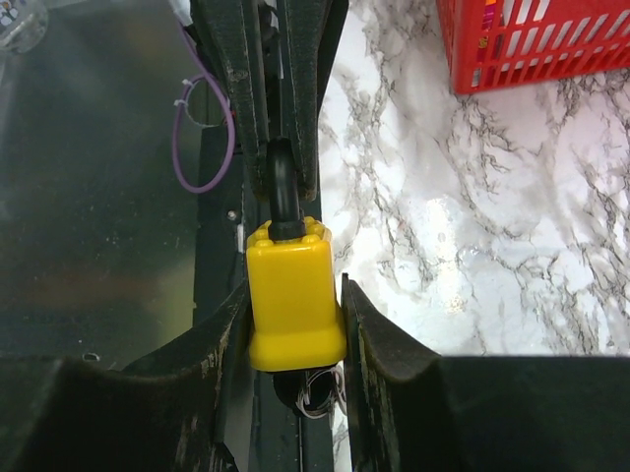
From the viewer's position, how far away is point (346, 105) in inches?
19.73

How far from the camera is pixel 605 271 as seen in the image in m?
0.38

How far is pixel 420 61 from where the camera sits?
0.50m

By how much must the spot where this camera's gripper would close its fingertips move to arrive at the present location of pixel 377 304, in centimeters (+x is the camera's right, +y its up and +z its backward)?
(7.1, -5.2, -27.1)

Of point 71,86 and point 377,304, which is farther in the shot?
point 71,86

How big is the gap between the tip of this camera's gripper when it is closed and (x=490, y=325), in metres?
0.31

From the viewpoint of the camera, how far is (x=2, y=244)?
1.806ft

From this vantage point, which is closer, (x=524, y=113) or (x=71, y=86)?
(x=524, y=113)

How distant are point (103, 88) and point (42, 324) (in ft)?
1.19

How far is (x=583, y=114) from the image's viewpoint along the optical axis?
1.423 ft

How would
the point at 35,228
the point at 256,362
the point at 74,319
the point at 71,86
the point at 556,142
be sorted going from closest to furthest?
the point at 256,362 → the point at 556,142 → the point at 74,319 → the point at 35,228 → the point at 71,86

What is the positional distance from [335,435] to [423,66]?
450 millimetres

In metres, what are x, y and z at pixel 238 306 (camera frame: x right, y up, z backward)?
(-0.023, -0.020, -0.114)

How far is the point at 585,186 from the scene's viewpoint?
411mm

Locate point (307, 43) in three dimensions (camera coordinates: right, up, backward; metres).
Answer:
(-0.002, 0.048, -0.094)

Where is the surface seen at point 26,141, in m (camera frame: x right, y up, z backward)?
(-0.459, 0.153, -0.602)

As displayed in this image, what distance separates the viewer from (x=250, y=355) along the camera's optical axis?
0.11m

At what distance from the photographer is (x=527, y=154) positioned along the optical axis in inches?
17.07

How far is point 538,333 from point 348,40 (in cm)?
43.5

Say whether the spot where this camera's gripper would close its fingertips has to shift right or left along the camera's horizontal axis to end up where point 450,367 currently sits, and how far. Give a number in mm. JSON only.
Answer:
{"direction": "right", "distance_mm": 20}

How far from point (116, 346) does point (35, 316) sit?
135mm

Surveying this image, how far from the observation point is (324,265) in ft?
0.34

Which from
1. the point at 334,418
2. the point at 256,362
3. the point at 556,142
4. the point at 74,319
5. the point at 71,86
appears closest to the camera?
the point at 256,362

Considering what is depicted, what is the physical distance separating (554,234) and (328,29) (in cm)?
37.3

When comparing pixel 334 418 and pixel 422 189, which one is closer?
pixel 334 418

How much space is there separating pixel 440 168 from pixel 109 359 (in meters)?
0.46

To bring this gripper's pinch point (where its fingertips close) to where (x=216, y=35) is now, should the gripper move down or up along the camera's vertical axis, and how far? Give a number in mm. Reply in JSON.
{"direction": "up", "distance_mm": 68}
